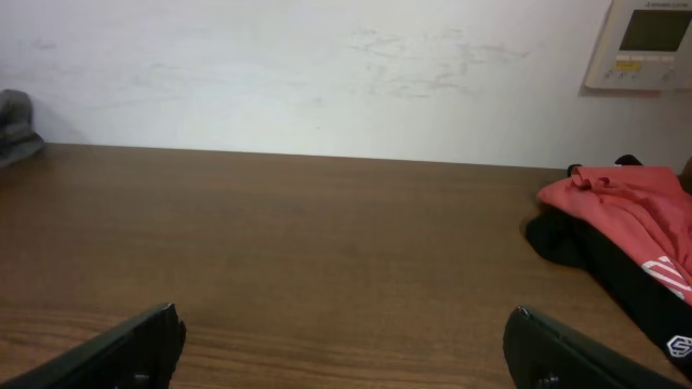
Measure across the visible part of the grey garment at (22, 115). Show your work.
Physical size ≈ 11.8 cm
Edge pixels: (22, 92), (22, 159)
Size in pixels = 159 − 92 = 67 px
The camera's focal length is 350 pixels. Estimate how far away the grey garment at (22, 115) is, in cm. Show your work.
Depth = focal length × physical size ÷ size in pixels = 350 × 11.8 ÷ 67 = 61.6 cm
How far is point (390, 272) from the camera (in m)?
0.365
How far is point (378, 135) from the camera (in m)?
0.609
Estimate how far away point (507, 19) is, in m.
0.507
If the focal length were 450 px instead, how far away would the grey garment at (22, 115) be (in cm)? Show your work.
Depth = focal length × physical size ÷ size in pixels = 450 × 11.8 ÷ 67 = 79.3 cm
